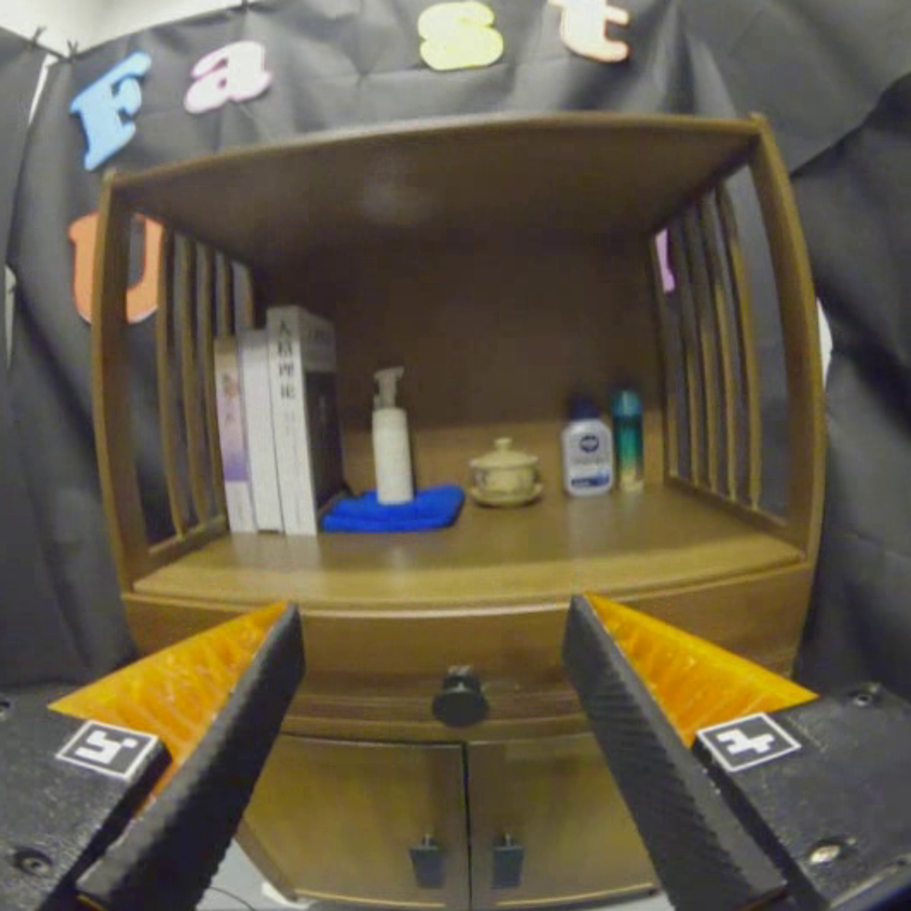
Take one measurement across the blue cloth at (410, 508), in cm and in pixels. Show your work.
Physical size ~ 15.2 cm
Edges: (324, 515), (461, 505)
Size in pixels = sqrt((461 - 324)**2 + (515 - 505)**2) = 137 px
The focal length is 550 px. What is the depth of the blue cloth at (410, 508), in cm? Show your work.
Depth = focal length * physical size / size in pixels = 550 * 15.2 / 137 = 61.0 cm
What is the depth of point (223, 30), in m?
1.09
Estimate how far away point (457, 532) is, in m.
0.55
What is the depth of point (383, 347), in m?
0.73
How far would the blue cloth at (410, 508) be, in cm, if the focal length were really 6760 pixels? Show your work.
Depth = focal length * physical size / size in pixels = 6760 * 15.2 / 137 = 750.0 cm
